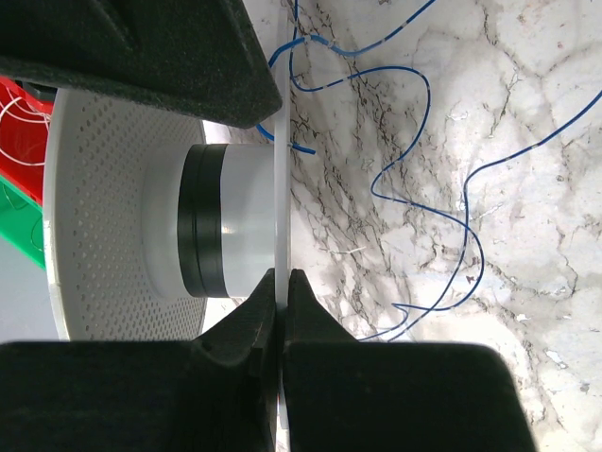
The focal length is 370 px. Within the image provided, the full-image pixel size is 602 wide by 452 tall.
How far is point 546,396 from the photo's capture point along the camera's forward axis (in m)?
0.297

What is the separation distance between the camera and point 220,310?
0.444 meters

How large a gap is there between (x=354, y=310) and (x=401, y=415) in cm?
32.5

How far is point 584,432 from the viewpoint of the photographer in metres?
0.299

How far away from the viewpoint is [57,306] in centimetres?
11.7

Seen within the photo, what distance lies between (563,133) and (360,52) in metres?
0.123

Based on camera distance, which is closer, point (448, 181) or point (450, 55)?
point (450, 55)

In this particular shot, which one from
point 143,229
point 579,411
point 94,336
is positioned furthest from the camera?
point 579,411

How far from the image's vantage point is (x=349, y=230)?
0.299 metres

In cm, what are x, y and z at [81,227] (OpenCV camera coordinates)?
(-7.3, 0.1, 12.3)

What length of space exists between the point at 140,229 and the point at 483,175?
19.9 centimetres

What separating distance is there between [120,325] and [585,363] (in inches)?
12.23

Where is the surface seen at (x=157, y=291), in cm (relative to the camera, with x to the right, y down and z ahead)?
(-6.4, 2.9, 16.4)

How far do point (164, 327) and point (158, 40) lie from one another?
0.451ft

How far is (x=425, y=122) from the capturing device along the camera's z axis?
22.9cm

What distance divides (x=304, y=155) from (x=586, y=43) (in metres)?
0.174

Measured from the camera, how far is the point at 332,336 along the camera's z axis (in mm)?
81

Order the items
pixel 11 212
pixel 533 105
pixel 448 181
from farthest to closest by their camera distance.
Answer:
pixel 11 212 → pixel 448 181 → pixel 533 105

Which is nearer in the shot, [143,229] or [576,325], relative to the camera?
[143,229]

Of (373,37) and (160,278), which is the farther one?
(373,37)

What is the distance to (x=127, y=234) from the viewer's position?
14.5cm

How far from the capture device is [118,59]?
6.9 cm

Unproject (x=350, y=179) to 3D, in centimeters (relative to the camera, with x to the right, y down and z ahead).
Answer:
(3.6, -3.4, 27.4)
